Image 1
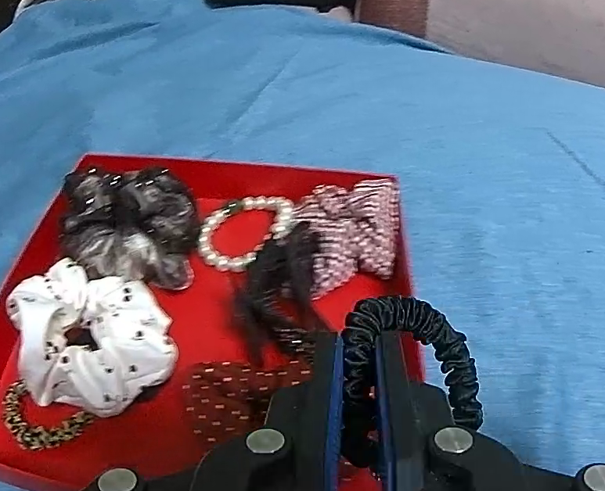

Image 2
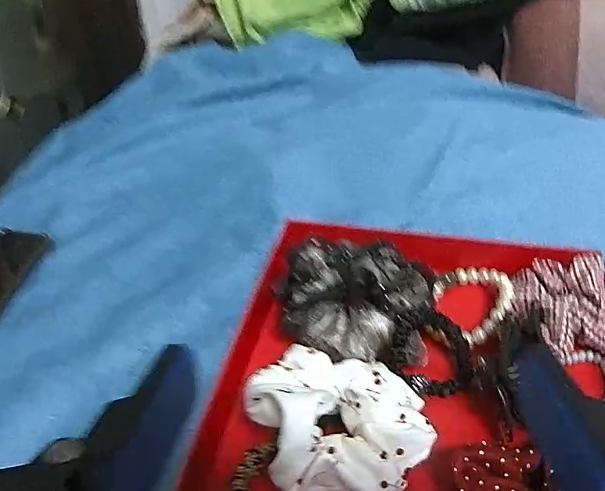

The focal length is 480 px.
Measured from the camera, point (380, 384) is 23.0 centimetres away.
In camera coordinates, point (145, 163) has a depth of 48.6 centimetres.
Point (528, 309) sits 26.2 centimetres from the camera.
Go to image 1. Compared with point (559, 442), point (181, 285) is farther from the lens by 6.3 centimetres.
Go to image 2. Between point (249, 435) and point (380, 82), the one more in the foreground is point (249, 435).
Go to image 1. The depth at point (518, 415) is 23.1 centimetres.
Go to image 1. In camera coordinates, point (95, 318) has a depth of 22.2 centimetres.
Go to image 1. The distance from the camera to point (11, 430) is 20.1 centimetres.
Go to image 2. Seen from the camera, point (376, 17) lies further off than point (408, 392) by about 44.6 centimetres.
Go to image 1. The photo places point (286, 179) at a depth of 33.6 centimetres.
